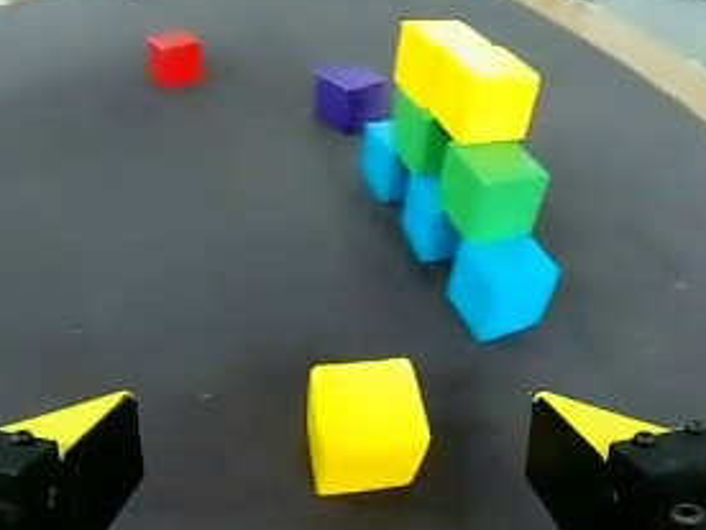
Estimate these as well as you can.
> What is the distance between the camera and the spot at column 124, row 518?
~14.2 centimetres
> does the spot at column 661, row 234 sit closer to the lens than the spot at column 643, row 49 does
Yep
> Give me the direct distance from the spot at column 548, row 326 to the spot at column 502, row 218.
~5.4 centimetres
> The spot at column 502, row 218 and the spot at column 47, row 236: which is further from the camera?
The spot at column 47, row 236
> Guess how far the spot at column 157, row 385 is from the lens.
~17.9 centimetres
